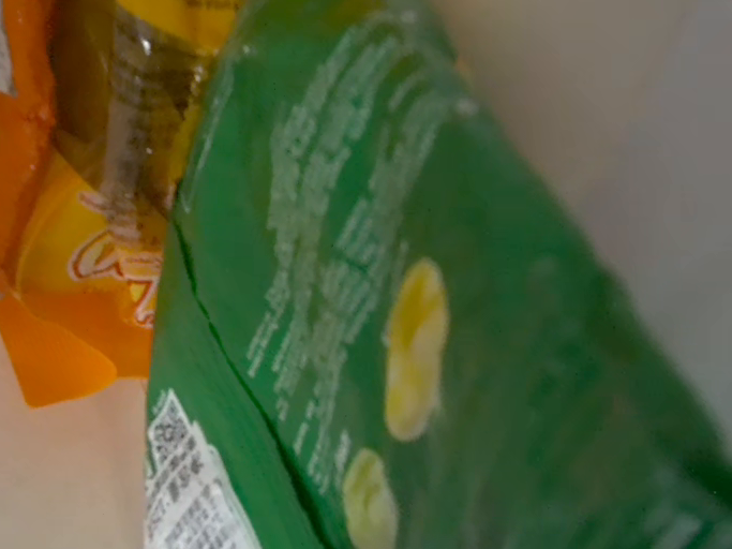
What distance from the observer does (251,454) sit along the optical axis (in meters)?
0.103

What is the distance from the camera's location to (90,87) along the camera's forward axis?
0.159 m

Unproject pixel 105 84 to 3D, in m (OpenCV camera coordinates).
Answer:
(-0.055, -0.036, 0.156)

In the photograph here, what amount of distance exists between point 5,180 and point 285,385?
4.11 inches

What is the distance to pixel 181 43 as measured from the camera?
5.92 inches

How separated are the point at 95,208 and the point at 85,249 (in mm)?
11

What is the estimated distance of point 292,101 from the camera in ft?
0.333

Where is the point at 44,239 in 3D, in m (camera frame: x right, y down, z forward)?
(-0.076, -0.007, 0.171)

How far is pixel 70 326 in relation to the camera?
0.182 m

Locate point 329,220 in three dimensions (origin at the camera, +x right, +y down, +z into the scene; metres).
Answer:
(-0.005, -0.006, 0.094)

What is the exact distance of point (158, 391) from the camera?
0.403ft

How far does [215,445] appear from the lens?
109mm

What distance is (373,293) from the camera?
0.285 feet

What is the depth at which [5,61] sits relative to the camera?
0.514 ft
